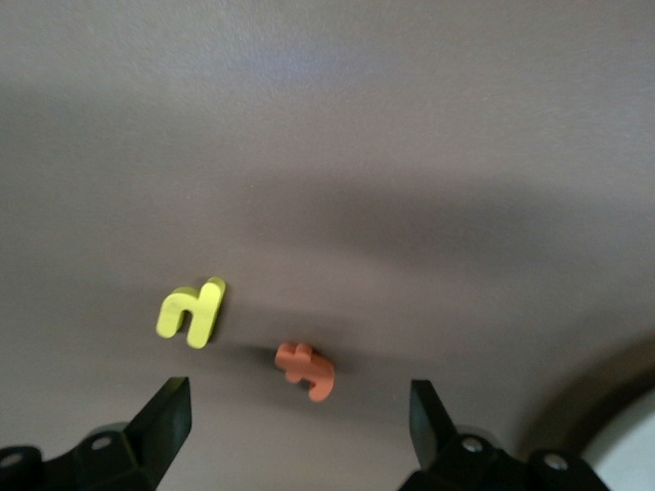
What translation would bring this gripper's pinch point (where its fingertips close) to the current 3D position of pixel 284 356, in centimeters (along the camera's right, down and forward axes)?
(-1.0, -1.1, 1.4)

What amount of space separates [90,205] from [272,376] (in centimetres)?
11.3

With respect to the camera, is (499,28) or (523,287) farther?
(523,287)

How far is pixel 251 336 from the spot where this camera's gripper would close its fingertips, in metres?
0.038

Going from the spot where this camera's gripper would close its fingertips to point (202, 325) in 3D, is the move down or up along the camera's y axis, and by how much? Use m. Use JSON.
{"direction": "up", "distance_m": 0.025}

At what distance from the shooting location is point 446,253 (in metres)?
0.170

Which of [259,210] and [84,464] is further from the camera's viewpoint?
[259,210]

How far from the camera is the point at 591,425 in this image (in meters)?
0.190

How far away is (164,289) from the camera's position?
18.0 centimetres

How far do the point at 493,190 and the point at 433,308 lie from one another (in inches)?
2.24

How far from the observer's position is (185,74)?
0.153m

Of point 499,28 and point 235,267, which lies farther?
point 235,267

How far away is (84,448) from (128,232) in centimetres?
9.4

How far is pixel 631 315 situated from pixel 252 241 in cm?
17.1

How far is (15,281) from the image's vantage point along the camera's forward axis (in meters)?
0.182

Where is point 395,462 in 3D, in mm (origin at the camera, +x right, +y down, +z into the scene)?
(34, 111, 202)

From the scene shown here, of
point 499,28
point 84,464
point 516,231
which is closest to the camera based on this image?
point 84,464

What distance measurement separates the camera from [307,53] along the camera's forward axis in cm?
15.0

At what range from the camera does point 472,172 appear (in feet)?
0.524

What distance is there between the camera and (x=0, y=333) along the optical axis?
0.190 metres

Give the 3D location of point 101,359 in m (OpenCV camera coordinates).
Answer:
(-0.111, 0.055, 0.192)

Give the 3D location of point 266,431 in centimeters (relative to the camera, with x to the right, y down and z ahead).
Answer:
(-3.2, 9.3, 20.0)

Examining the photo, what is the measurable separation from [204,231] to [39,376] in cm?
11.9

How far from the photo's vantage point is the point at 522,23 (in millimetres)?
144

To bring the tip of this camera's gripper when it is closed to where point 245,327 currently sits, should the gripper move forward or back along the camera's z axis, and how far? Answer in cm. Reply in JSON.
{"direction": "forward", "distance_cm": 2.0}

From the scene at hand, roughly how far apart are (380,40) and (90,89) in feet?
0.379

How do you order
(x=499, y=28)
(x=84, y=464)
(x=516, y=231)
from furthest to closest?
(x=516, y=231)
(x=499, y=28)
(x=84, y=464)
